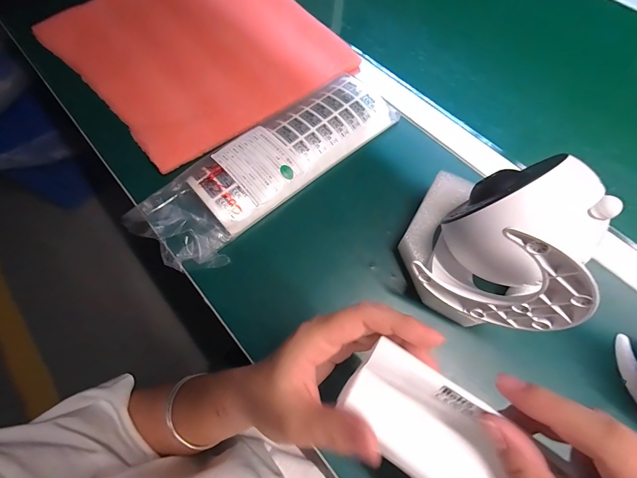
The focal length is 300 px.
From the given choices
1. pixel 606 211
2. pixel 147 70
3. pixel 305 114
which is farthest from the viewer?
pixel 147 70

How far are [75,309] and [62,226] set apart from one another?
50.1 cm

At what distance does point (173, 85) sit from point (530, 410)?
1.876 ft

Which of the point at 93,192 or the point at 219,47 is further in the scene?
the point at 93,192

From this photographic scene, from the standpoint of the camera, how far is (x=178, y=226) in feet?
1.091

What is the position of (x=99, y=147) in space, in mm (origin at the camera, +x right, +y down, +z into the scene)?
(-525, -219, 723)

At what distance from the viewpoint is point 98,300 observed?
1.592 metres

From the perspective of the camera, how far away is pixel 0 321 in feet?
4.428

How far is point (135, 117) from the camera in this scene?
43.3cm

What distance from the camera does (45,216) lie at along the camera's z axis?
121.6cm

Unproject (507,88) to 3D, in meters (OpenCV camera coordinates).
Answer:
(0.278, -0.221, 0.442)

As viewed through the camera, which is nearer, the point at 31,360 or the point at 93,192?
the point at 93,192

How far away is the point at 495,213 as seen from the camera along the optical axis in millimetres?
224

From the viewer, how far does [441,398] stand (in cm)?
15.8

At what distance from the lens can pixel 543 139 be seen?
15.39 inches

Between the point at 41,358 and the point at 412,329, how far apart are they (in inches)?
80.63

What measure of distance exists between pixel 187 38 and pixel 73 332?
1717 millimetres

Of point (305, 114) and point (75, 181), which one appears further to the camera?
point (75, 181)

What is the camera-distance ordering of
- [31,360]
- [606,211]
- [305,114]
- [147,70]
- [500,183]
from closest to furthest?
[606,211]
[500,183]
[305,114]
[147,70]
[31,360]

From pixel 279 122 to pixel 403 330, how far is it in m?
0.322

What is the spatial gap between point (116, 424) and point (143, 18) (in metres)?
0.576

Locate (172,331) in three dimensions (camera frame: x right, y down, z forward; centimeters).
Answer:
(-87.0, 55.2, 179.9)

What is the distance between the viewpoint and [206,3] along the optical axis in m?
0.504
